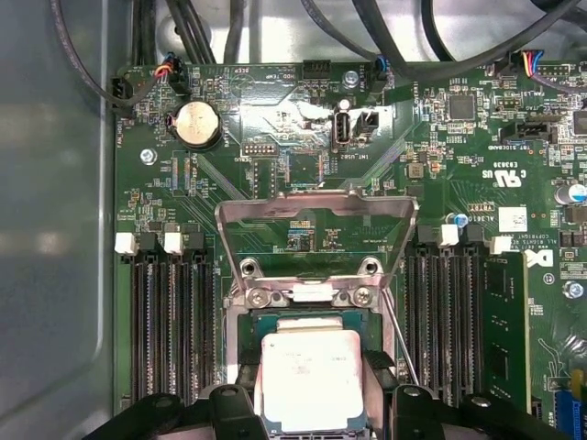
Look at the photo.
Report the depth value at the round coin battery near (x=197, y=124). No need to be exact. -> About 17 centimeters.
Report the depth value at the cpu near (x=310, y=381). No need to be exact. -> About 15 centimeters.
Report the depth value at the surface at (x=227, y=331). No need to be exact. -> About 17 centimeters.
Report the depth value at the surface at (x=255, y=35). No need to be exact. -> About 19 centimeters.
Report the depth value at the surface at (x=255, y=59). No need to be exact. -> About 19 centimeters.
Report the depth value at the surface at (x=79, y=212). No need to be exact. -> About 15 centimeters.
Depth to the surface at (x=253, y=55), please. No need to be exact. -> About 19 centimeters.
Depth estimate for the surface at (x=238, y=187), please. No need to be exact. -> About 17 centimeters.
